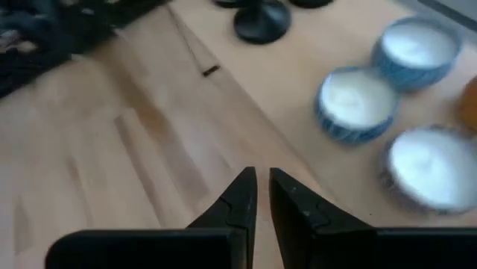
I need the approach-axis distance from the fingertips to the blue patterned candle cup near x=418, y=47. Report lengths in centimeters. Still 12.0 cm.
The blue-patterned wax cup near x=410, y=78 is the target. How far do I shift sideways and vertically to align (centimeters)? About 12.5 cm to the right and 3.0 cm up.
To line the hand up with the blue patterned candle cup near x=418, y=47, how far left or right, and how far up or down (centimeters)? The offset is 13.8 cm to the right and 5.4 cm up.
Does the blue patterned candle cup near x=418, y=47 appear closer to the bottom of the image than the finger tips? No.
